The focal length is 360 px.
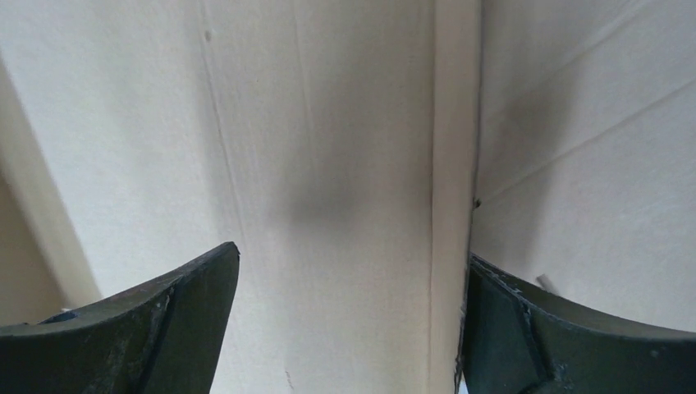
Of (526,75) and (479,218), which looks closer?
(526,75)

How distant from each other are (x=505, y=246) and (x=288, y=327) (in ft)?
0.415

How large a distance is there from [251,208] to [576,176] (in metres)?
0.141

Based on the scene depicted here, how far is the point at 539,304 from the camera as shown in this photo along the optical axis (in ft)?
0.274

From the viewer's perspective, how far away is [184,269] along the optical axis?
10.7 centimetres

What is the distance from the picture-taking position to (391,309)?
181 mm

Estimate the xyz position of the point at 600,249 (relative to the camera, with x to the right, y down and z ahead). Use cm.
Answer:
(9.8, 1.9, 13.7)

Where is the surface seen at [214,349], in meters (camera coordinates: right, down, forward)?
(-0.045, 0.051, 0.119)

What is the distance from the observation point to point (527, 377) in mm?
78

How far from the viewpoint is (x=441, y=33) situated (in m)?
0.125

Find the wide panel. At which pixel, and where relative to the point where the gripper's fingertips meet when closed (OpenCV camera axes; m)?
(328,123), offset (-0.004, -0.052, -0.001)

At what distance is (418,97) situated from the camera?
136 millimetres

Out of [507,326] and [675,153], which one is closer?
[507,326]

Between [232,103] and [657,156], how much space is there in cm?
16.4

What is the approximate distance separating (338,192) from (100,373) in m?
0.110

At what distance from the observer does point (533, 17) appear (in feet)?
0.382

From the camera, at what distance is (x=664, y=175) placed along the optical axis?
120 millimetres

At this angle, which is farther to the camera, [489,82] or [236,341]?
[236,341]
